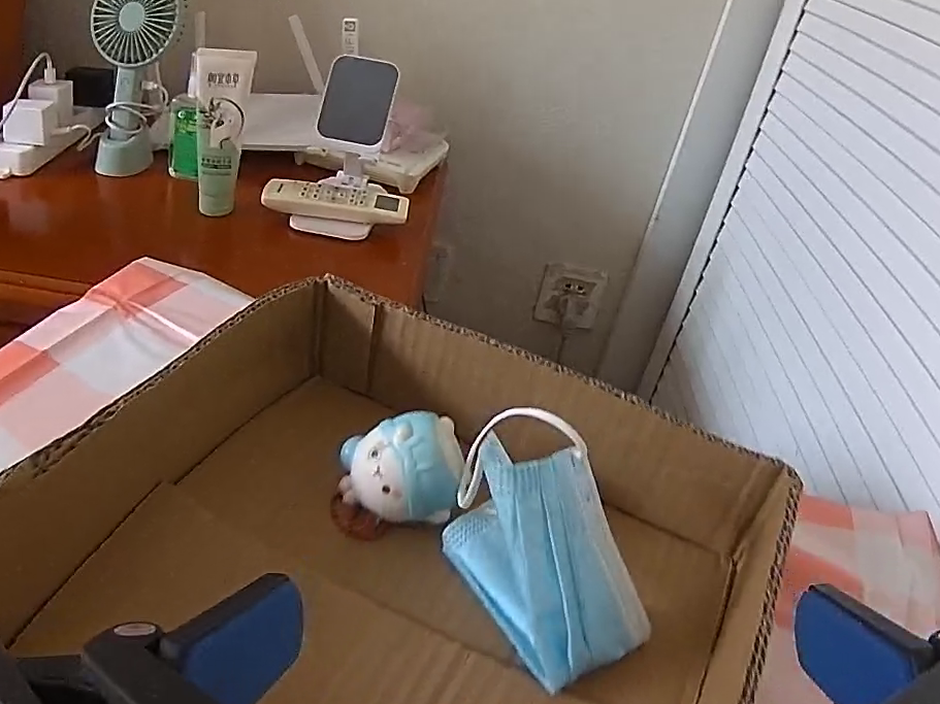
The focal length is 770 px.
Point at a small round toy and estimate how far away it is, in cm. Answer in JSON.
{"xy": [406, 477], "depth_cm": 31.4}
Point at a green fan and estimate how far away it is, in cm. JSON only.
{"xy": [135, 22], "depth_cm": 59.8}
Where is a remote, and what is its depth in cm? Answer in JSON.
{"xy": [336, 202], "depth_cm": 65.8}
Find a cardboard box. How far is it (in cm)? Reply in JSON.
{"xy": [347, 341], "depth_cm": 38.2}
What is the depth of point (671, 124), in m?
0.897
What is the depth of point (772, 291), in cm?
74.6
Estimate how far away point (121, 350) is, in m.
0.393
